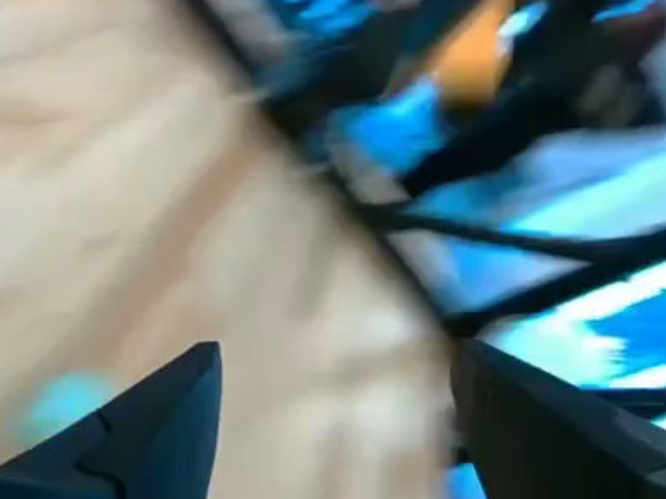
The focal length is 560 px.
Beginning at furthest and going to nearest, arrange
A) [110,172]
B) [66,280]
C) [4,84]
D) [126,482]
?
[110,172] > [4,84] > [66,280] > [126,482]

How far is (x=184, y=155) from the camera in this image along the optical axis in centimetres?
47.5

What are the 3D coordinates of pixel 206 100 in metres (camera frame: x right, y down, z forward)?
(-0.126, -0.148, 0.548)

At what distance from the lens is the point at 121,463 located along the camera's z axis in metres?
0.059

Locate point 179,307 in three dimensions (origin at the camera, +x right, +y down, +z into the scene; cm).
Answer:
(-11.0, 4.2, 38.8)

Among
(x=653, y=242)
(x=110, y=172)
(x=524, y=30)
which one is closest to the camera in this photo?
(x=524, y=30)

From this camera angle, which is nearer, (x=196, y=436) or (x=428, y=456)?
(x=196, y=436)

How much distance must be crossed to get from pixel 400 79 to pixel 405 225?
0.586 feet

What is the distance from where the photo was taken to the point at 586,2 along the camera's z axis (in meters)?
0.270

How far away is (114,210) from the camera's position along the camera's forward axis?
378 mm

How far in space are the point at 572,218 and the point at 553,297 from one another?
10.2 centimetres

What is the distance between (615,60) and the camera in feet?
0.892

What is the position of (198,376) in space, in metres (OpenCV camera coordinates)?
(-0.021, 0.020, 0.085)

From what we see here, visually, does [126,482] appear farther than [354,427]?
No

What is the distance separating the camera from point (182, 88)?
1.711 feet

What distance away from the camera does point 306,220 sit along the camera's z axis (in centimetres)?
60.5

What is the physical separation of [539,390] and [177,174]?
0.415m

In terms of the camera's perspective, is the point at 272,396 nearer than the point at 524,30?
No

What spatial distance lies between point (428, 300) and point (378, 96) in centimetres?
28.8

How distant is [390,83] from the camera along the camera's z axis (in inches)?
24.13

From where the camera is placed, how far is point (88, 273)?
33.5cm

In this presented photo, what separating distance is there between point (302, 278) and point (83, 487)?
492 millimetres
